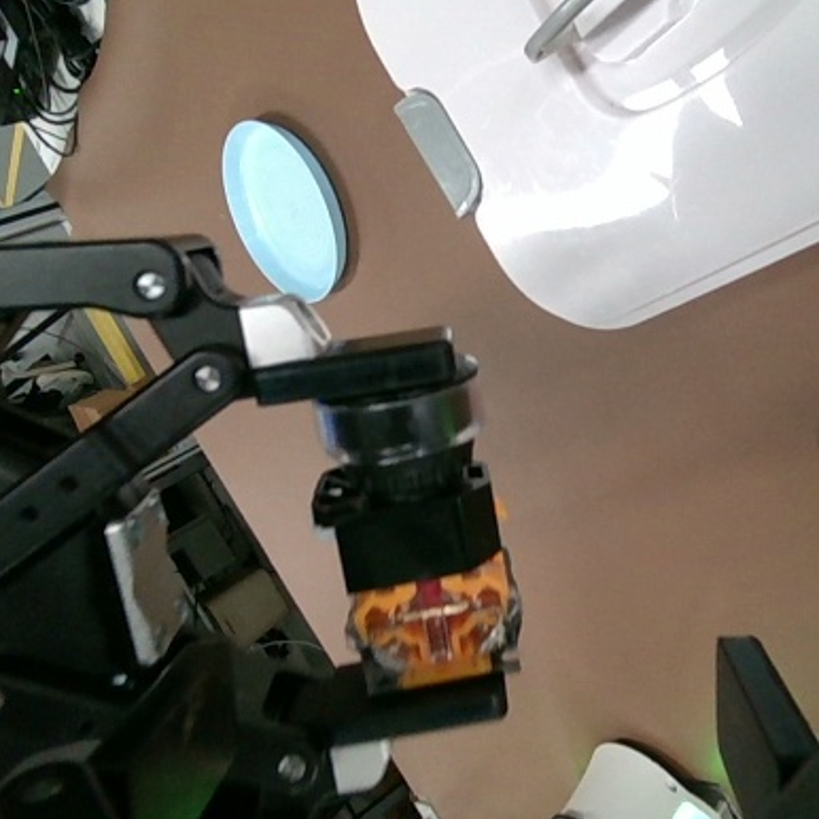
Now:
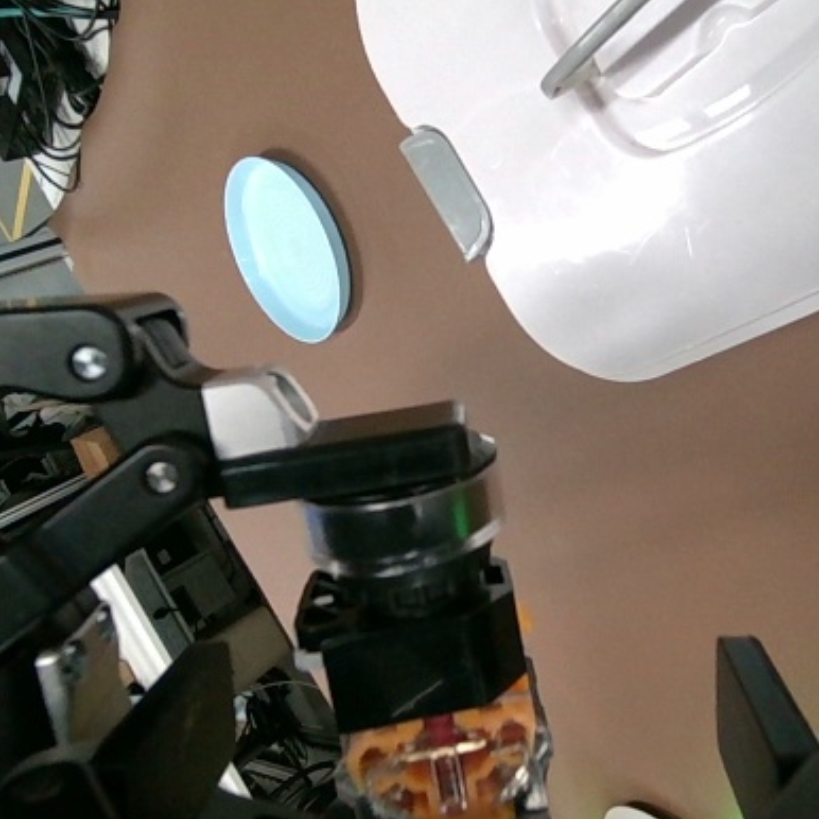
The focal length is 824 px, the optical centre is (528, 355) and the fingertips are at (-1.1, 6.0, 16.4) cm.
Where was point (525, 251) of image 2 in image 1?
[512, 207]
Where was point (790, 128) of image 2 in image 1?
[752, 89]
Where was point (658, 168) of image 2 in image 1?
[634, 127]
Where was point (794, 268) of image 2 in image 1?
[762, 218]
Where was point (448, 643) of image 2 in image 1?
[436, 521]
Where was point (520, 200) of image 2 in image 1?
[507, 159]
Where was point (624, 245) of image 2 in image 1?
[604, 199]
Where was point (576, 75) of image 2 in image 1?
[557, 39]
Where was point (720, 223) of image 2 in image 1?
[690, 178]
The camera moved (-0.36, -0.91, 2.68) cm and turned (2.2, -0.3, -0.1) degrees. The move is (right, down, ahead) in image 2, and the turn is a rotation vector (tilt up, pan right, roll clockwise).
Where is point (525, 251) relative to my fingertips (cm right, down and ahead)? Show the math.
Match in image 1: (512, 207)
Lens distortion: small
With the camera's turn undone = (512, 207) rotated by (-2.2, 0.3, 0.1) degrees = (517, 239)
Disparity in y = 239 - 251 = -12 px
Pixels from centre = 239 - 355 = -116 px
Depth = (focal length * move down - pixels from centre * move ahead) / disparity = (824 * (-0.91) - (-116) * 2.68) / (-12) = (-749.84 - (-310.88)) / (-12) = -438.96 / (-12) = 36.6 cm
Right of the camera = (x - centre x) * depth / focal length = (525 - 528) * 36.6 / 824 = -0.1 cm
Down from the camera = (y - centre y) * depth / focal length = (251 - 355) * 36.6 / 824 = -4.6 cm
From the fingertips = (right, down, depth) - fingertips = (-0.1, -4.6, 36.6) - (-1.1, 6.0, 16.4) = (1.0, -10.6, 20.2) cm
Is that point where the fingertips would close? no
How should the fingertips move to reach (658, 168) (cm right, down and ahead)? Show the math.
Match in image 1: (634, 127)
Lens distortion: small
With the camera's turn undone = (634, 127) rotated by (-2.2, 0.3, 0.1) degrees = (638, 161)
Disparity in x = 638 - 658 = -20 px
Pixels from centre = 638 - 528 = 110 px
Depth = (focal length * move right - pixels from centre * move ahead) / disparity = (824 * (-0.36) - 110 * 2.68) / (-20) = (-296.64 - 294.8) / (-20) = -591.44 / (-20) = 29.6 cm
Right of the camera = (x - centre x) * depth / focal length = (658 - 528) * 29.6 / 824 = 4.7 cm
Down from the camera = (y - centre y) * depth / focal length = (168 - 355) * 29.6 / 824 = -6.7 cm
From the fingertips = (right, down, depth) - fingertips = (4.7, -6.7, 29.6) - (-1.1, 6.0, 16.4) = (5.8, -12.7, 13.2) cm
Is that point where the fingertips would close? no
